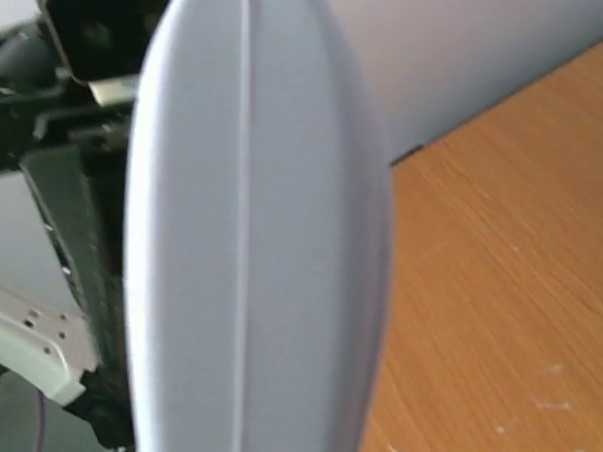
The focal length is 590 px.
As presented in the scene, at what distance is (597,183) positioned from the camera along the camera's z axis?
563 mm

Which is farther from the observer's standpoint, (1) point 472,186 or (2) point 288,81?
(1) point 472,186

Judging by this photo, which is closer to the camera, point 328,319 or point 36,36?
point 328,319

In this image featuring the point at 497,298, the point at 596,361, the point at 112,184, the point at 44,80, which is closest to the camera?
the point at 112,184

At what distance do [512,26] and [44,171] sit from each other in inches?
27.84

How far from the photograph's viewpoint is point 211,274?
0.197 ft

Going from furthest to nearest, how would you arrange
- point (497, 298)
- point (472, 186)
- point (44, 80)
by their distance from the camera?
point (472, 186) > point (497, 298) > point (44, 80)

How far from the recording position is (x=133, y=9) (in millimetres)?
163

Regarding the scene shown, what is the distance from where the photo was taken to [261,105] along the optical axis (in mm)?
67

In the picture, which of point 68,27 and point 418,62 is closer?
point 68,27

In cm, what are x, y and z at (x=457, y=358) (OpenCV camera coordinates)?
(13.0, 11.2, 50.9)

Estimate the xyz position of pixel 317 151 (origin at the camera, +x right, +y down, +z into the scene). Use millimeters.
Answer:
(2, -8, 66)

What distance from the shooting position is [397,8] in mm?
710

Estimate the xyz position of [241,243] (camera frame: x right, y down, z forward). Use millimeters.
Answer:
(-6, 2, 61)

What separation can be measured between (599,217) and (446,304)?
150 mm

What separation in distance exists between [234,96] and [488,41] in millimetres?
766

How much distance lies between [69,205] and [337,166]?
13.7cm

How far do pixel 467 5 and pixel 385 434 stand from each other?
51.5cm

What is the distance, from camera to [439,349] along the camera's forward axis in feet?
1.715

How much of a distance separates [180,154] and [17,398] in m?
0.879

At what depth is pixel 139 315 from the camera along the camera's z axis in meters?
0.061

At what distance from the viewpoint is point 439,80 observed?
0.776 meters

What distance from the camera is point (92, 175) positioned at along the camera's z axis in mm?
194
